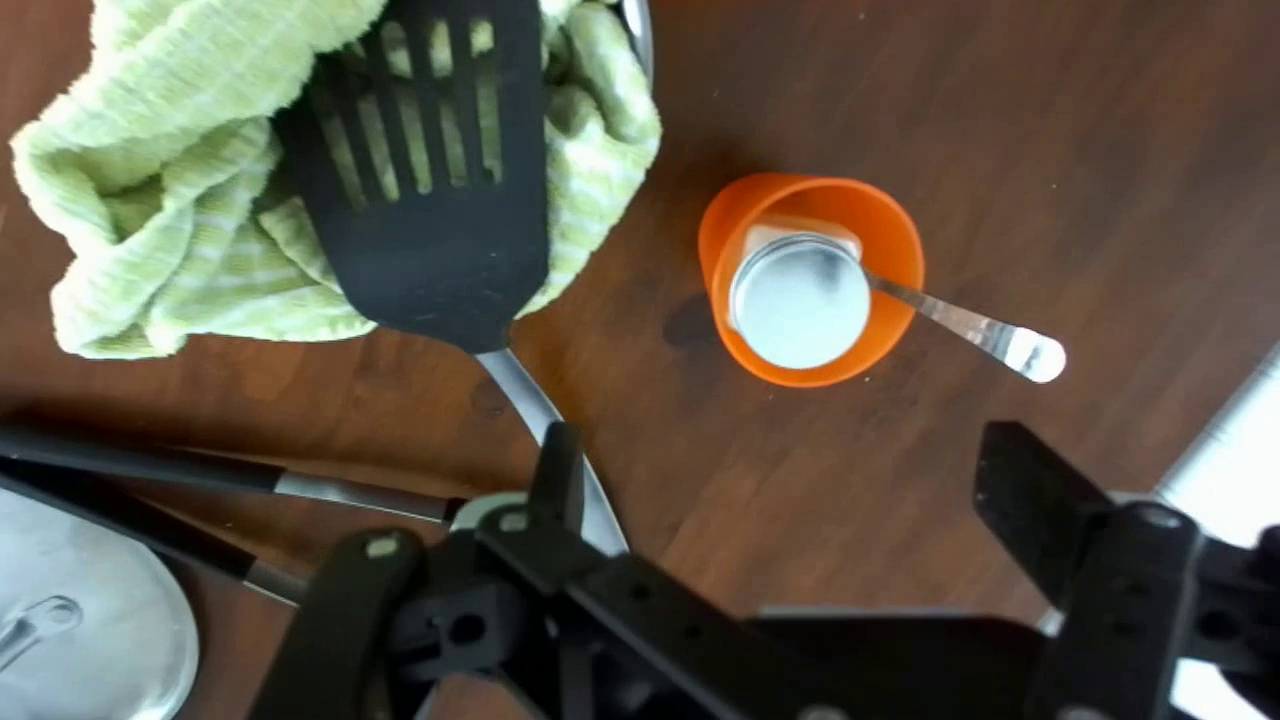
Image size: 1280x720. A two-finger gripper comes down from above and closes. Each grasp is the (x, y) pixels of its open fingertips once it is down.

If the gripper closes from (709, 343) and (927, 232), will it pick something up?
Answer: Yes

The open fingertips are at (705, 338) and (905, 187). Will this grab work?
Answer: Yes

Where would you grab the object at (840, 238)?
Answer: [[729, 365], [893, 178]]

